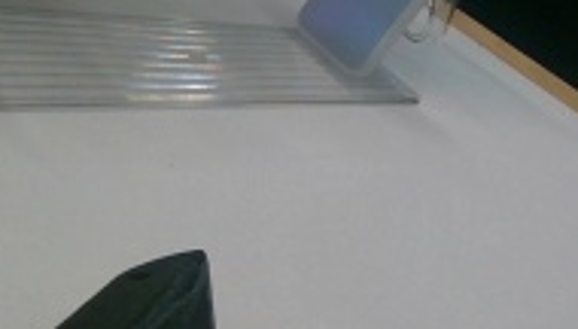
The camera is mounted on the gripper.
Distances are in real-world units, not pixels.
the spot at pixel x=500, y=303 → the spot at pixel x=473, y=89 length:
220mm
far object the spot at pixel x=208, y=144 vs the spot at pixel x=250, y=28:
the spot at pixel x=250, y=28
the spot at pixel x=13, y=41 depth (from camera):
341mm
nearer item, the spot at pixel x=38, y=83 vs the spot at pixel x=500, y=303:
the spot at pixel x=500, y=303
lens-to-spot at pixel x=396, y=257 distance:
268mm
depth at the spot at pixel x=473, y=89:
444mm
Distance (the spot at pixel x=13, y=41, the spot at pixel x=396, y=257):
204mm
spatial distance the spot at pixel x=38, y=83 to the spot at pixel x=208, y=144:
75mm
